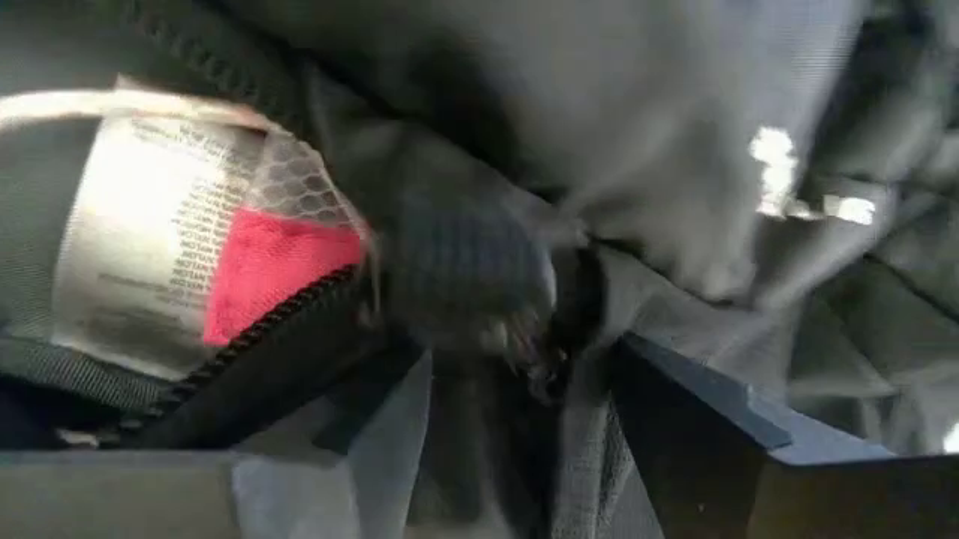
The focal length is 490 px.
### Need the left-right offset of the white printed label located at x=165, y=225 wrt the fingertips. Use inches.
2.9in to the left

